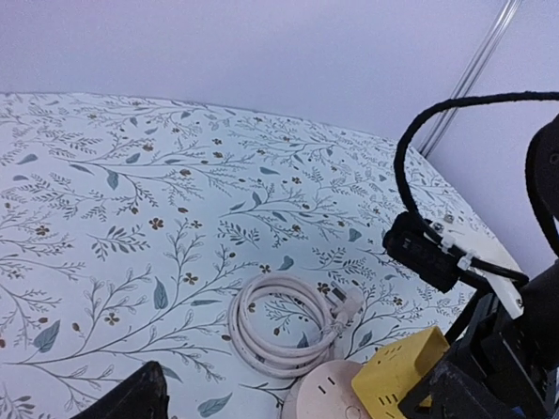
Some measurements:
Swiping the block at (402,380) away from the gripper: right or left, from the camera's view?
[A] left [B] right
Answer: B
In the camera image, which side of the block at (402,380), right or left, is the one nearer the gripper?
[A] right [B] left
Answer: B
